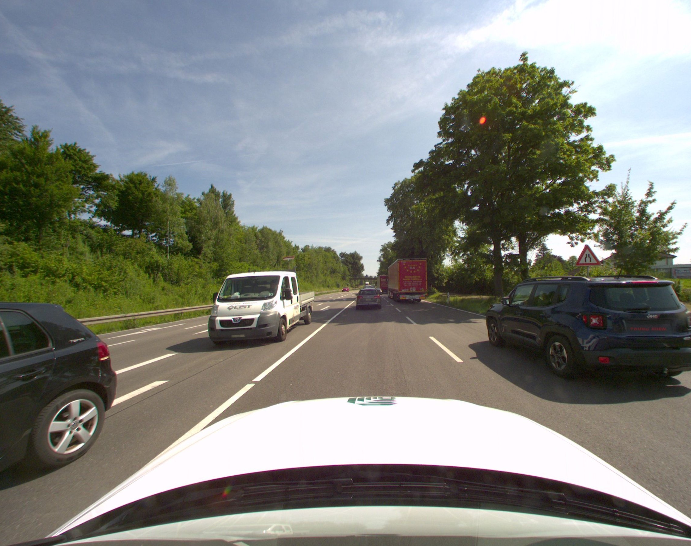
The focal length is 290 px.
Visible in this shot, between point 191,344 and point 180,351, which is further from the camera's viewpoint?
point 191,344

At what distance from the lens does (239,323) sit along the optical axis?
8185 millimetres

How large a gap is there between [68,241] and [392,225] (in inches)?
1369

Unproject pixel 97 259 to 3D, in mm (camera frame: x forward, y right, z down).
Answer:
(29707, -23187, -1226)

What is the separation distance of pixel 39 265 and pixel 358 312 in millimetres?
21462

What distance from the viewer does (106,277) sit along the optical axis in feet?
77.7

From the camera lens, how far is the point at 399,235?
4400cm

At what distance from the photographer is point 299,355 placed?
6.79 metres

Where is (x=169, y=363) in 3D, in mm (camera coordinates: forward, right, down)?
(6561, -3742, 1930)

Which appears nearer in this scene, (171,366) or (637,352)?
(637,352)

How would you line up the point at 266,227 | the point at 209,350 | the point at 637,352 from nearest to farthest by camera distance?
the point at 637,352
the point at 209,350
the point at 266,227

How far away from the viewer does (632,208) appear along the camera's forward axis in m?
14.4

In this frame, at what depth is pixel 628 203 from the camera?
44.1 ft

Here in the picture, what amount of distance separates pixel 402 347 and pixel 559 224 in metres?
16.3

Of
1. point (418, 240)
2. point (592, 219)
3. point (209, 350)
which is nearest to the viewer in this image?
point (209, 350)

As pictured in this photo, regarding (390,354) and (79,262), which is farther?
(79,262)

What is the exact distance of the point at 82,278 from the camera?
23.3 meters

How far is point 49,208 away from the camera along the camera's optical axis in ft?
77.1

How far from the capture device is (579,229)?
1863 cm

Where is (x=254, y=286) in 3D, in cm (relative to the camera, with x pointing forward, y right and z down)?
(1039, -308, 47)

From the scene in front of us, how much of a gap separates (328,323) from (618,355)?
10.3 meters

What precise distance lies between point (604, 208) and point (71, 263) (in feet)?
132

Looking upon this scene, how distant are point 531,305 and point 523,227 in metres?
15.5
